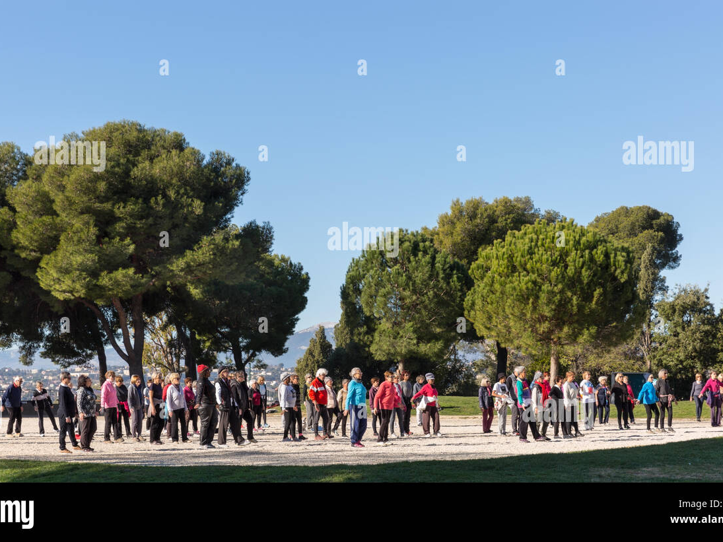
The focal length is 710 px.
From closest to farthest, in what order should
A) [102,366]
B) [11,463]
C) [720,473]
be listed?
[720,473] < [11,463] < [102,366]

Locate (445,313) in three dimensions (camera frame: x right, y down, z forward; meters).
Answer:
(4.78, 2.45, 40.49)

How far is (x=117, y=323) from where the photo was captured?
42.4m

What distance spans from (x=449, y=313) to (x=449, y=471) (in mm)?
30482

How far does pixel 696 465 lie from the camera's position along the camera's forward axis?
417 inches

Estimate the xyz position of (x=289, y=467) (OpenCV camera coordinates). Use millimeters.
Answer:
(-1127, 3071, 11128)

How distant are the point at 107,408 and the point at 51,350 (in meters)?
28.0

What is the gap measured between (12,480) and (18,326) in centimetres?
3175

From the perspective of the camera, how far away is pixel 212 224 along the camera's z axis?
35.4m

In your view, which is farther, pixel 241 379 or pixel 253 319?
pixel 253 319

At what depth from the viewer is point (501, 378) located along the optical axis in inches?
812

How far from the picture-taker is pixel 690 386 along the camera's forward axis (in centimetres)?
4339

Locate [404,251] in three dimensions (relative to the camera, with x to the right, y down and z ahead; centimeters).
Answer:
(252, -112, 4174)

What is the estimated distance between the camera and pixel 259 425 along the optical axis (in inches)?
894

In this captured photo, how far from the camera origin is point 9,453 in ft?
50.6

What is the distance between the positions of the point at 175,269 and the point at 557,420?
20000 mm

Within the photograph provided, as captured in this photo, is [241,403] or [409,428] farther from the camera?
[409,428]

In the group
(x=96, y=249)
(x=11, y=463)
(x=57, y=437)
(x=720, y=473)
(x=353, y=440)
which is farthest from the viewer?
(x=96, y=249)

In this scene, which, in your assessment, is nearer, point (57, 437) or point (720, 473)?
point (720, 473)

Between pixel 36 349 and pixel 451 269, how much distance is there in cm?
2548

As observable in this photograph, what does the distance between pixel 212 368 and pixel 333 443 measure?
37.6m

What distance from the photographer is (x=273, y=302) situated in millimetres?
46983

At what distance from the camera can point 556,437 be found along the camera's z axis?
61.7 feet
